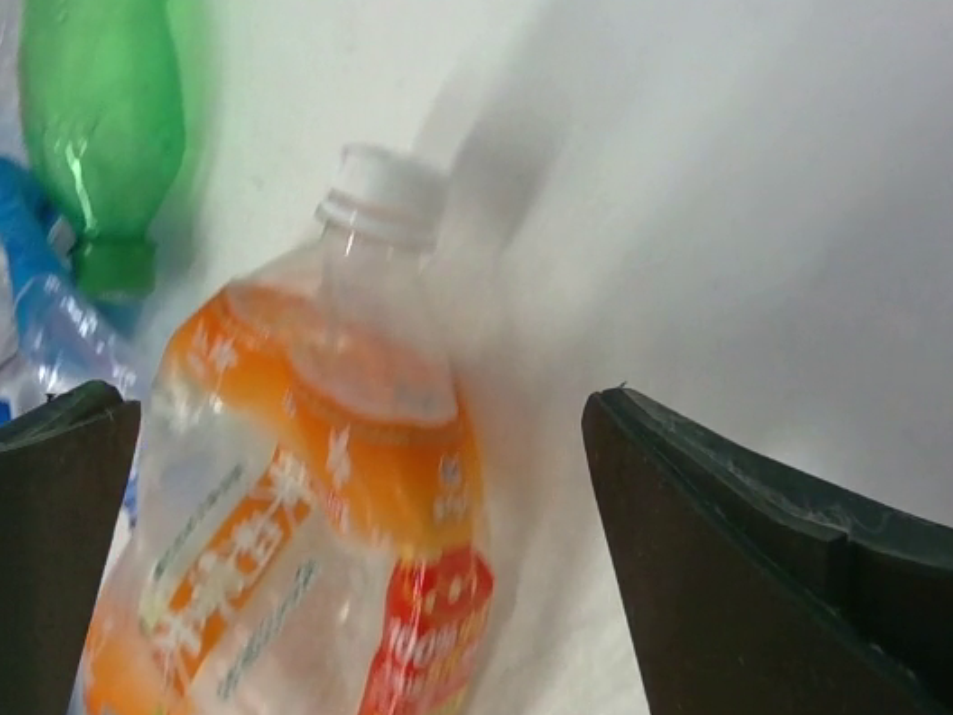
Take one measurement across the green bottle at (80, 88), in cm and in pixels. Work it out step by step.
True size ~ 6.1 cm
Edges: (19, 94), (179, 79)
Size in the image = sqrt((179 - 19)**2 + (94 - 79)**2) = 161 px
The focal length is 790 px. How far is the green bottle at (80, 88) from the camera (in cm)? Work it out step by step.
Distance from the camera = focal length * true size / size in the image = 790 * 6.1 / 161 = 29.9 cm
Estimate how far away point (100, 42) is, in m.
0.293
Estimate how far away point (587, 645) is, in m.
0.200
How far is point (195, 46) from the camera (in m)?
0.325
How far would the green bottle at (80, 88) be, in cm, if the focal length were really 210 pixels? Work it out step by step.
Distance from the camera = focal length * true size / size in the image = 210 * 6.1 / 161 = 8.0 cm
